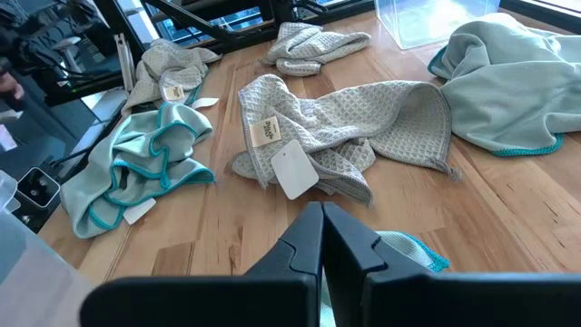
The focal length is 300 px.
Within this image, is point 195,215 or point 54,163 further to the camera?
point 54,163

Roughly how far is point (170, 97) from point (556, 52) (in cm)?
51.8

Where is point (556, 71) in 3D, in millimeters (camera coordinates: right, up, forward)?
(227, 82, 255)

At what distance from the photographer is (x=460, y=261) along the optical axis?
20.8 centimetres

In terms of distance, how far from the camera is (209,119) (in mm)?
469

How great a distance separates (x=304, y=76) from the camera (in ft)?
1.64

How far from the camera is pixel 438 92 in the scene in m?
0.30

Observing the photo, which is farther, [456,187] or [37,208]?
[37,208]

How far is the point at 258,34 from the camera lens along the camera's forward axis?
0.69 m

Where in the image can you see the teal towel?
(413, 252)

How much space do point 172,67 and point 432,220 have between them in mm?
533

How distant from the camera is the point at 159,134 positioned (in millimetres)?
353

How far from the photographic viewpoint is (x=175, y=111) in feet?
1.34

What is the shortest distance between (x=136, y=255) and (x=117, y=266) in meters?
0.02

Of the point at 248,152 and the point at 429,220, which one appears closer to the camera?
the point at 429,220

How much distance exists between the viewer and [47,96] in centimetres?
72.7

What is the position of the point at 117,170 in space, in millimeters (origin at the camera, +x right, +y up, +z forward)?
(-211, -7, 343)

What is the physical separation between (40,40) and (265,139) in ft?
2.39
